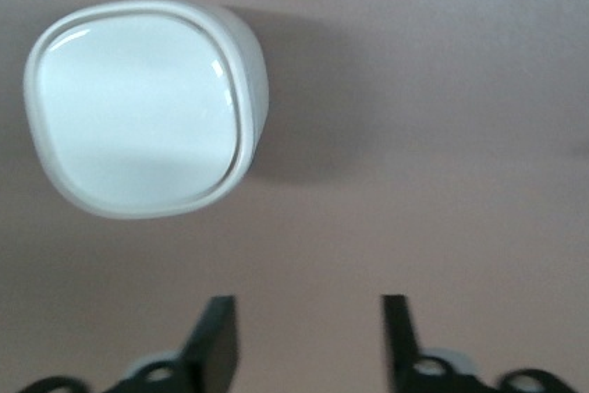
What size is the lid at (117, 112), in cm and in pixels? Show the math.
Physical size ≈ 13.2 cm
Edge pixels: (30, 125), (245, 94)
Size in pixels = √((245 − 30)² + (125 − 94)²) = 217 px
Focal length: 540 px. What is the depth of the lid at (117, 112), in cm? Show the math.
Depth = focal length × physical size / size in pixels = 540 × 13.2 / 217 = 32.8 cm
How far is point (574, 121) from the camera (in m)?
0.468
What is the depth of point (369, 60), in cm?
45.1
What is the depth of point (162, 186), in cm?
33.6
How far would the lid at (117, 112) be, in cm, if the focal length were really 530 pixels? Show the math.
Depth = focal length × physical size / size in pixels = 530 × 13.2 / 217 = 32.2 cm
